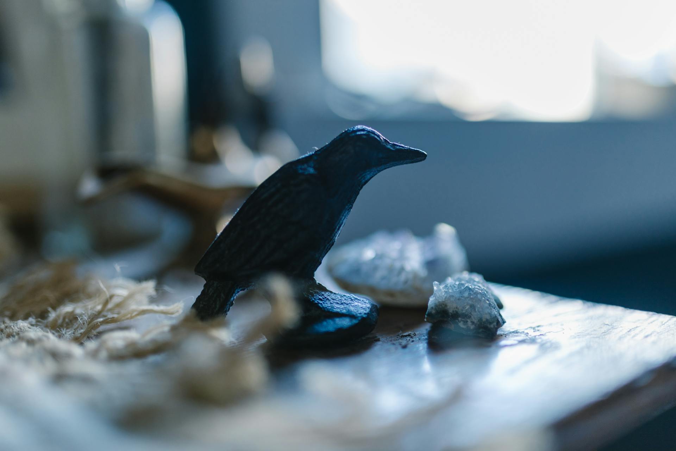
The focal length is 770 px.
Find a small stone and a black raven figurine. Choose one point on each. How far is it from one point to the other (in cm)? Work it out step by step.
Small stone: at (397, 265), depth: about 29.5 cm
Black raven figurine: at (294, 217), depth: about 24.0 cm
Difference across the image: about 4.1 cm
Depth difference = 29.5 - 24.0 = 5.5 cm
Total distance = sqrt(difference across the image^2 + depth difference^2) = sqrt(4.1^2 + 5.5^2) = 6.9 cm
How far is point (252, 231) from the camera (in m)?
0.239
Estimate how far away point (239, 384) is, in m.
0.196
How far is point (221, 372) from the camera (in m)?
0.194
